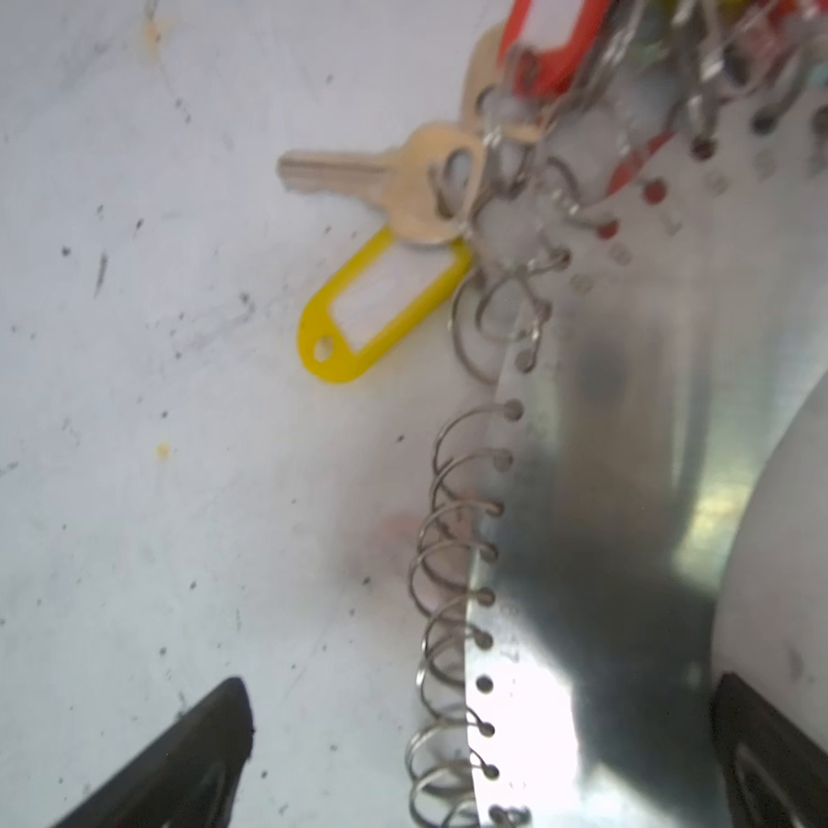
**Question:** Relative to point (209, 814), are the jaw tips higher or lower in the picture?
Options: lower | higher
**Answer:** higher

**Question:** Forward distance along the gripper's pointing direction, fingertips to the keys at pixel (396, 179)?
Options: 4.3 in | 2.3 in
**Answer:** 2.3 in

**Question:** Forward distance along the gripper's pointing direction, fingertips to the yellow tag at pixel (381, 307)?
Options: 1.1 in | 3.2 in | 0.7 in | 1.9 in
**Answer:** 1.9 in

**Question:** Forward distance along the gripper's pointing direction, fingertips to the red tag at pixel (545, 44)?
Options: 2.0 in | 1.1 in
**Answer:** 2.0 in

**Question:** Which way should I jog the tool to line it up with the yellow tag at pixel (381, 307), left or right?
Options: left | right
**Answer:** left

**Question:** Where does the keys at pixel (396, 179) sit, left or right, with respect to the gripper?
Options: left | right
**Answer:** left

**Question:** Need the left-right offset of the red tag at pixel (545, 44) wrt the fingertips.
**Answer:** Right by 0.6 in.

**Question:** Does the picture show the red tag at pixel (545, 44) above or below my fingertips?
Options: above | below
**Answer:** above

